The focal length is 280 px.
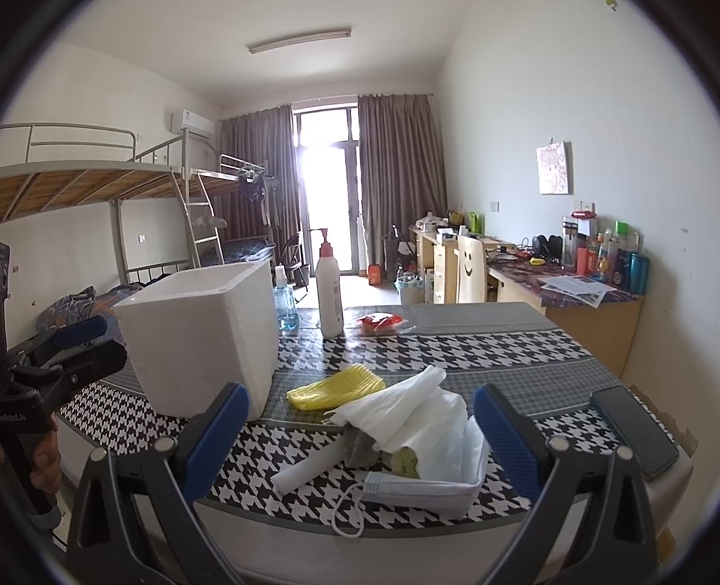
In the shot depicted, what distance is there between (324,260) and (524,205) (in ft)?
5.717

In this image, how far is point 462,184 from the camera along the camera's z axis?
2861 millimetres

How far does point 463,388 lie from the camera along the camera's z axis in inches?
13.42

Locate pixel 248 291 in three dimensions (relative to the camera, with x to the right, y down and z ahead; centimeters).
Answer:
(-13.0, -1.7, 30.0)

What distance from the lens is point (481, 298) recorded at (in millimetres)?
1132

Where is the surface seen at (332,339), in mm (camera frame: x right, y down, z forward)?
(-52, 62, 506)

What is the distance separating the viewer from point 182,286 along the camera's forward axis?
38.3 cm

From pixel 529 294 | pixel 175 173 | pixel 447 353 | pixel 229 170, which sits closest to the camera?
pixel 447 353

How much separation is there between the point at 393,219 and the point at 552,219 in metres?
2.673

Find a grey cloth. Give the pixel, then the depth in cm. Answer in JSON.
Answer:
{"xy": [360, 446], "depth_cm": 22.8}

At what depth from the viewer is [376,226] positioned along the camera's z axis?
381.0cm

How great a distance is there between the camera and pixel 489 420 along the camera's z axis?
90mm

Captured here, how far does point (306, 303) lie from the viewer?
307.8cm

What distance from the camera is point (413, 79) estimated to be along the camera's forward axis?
302.3 cm

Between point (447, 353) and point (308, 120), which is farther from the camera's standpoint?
point (308, 120)

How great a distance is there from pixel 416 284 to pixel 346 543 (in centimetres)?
267.0

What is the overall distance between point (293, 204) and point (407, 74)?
2632 millimetres

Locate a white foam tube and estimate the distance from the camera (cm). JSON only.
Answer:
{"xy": [306, 468], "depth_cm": 22.2}

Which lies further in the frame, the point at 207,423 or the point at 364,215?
the point at 364,215
